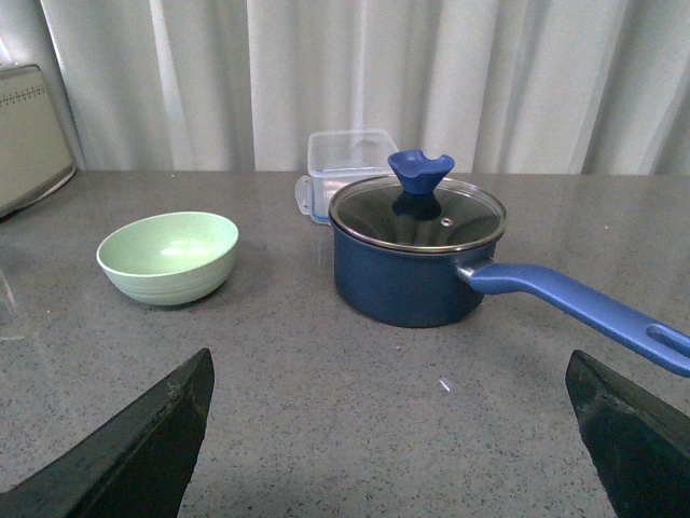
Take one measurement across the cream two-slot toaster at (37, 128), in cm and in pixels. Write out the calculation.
True size: about 20.7 cm
Endpoints: (37, 67), (37, 200)
Size in the image = 200 - 67 = 133 px
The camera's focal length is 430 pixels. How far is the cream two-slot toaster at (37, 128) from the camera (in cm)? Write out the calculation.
Depth = focal length * true size / size in the image = 430 * 20.7 / 133 = 66.9 cm
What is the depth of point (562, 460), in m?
0.286
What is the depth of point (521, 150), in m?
0.769
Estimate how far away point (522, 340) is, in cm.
38.9
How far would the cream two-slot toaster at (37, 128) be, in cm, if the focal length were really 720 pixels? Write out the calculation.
Depth = focal length * true size / size in the image = 720 * 20.7 / 133 = 112.1 cm
